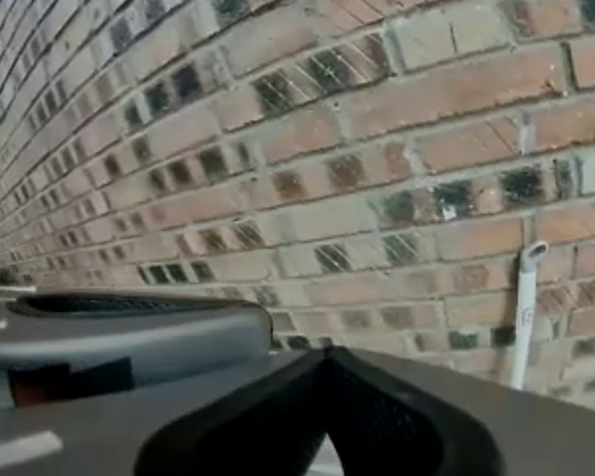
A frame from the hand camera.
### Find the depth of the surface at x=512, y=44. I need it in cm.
21.5 centimetres

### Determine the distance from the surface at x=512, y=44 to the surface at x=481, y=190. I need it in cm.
16.5 centimetres

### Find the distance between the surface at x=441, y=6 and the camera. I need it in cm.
22.4 centimetres

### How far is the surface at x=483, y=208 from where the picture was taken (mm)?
312 millimetres

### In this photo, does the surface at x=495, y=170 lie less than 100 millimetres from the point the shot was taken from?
No

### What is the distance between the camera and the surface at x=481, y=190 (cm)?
30.3 centimetres

